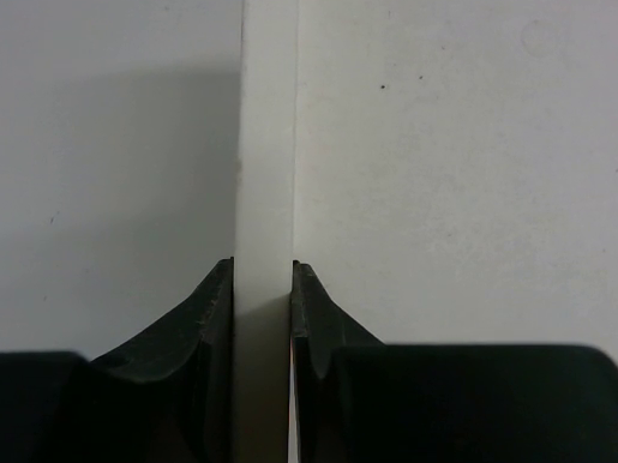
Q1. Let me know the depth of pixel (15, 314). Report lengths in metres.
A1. 0.379

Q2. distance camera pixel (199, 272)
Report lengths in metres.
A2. 0.388

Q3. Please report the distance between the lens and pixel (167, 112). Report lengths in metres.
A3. 0.387

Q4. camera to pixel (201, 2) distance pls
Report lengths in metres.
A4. 0.389

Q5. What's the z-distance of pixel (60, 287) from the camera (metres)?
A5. 0.381

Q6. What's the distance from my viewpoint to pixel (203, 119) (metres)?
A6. 0.389

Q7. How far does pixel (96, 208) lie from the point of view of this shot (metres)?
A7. 0.383

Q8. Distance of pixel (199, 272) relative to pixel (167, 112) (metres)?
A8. 0.138

